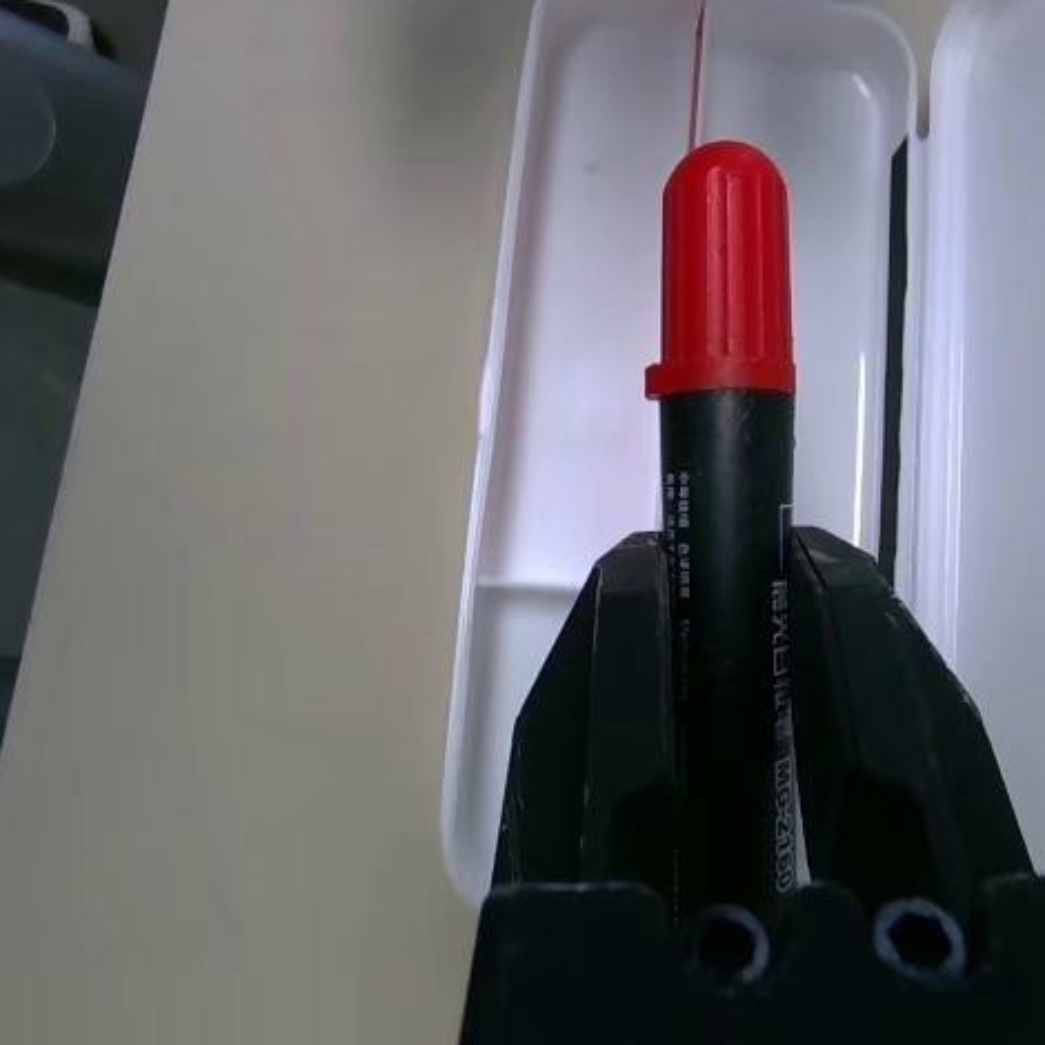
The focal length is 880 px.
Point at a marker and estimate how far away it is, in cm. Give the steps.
Position in the image: (723, 379)
Endpoints: (663, 532), (790, 532)
Size in pixels = 790 - 663 = 127 px
Physical size ≈ 1.6 cm
Distance from the camera = focal length * physical size / size in pixels = 880 * 1.6 / 127 = 11.1 cm
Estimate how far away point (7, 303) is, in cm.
79.5
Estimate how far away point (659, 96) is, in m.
0.198
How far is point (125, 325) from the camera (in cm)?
18.0
